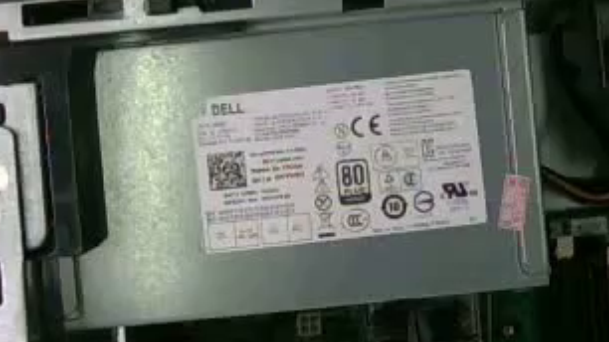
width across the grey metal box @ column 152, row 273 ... 7.6 centimetres
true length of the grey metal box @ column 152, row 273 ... 11.7 centimetres
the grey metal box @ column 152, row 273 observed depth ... 21.3 centimetres
